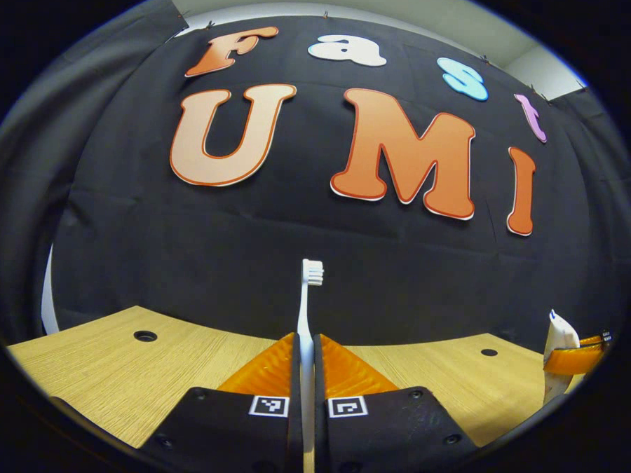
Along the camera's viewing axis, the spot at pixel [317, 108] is 46.4 centimeters out.
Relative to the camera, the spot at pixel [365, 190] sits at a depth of 47.0 centimeters.
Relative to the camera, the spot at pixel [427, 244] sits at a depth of 48.6 centimeters.
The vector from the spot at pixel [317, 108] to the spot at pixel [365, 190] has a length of 25.9 centimeters.
